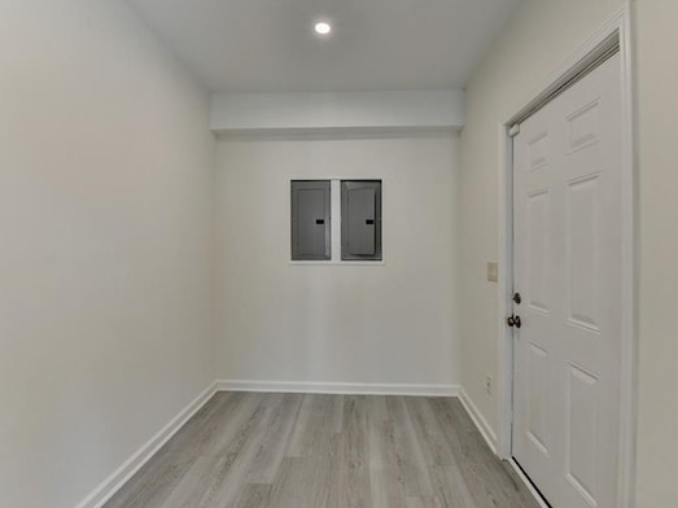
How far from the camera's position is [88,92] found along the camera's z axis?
1773 mm

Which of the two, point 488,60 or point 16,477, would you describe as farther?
point 488,60

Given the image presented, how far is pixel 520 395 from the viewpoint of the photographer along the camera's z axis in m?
1.94

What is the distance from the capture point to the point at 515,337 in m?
2.01

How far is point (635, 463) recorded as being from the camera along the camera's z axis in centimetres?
107

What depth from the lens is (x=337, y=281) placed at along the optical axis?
3.20m

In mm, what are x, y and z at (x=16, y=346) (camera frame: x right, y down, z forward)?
(-1237, 357, 1427)

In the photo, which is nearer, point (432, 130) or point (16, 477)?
point (16, 477)

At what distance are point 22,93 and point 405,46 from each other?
2030mm

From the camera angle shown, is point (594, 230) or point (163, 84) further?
point (163, 84)

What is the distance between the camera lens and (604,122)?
1225 mm

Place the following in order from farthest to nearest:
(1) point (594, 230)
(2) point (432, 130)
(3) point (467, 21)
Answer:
(2) point (432, 130) → (3) point (467, 21) → (1) point (594, 230)

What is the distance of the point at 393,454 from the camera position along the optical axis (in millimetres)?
2172

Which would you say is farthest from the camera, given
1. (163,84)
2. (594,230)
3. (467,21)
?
(163,84)

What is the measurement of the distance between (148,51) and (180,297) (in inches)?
64.9

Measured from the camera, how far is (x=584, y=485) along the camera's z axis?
1.38 meters

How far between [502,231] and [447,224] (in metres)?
1.02

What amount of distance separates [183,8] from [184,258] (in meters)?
1.63

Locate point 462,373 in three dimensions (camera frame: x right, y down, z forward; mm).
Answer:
(1091, 1054, 2951)

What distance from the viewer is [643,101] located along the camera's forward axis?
1.02 metres

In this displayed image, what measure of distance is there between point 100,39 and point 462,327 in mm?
3112

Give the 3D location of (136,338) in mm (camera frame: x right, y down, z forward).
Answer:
(-1193, 505, 2147)

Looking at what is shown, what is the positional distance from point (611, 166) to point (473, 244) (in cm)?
146
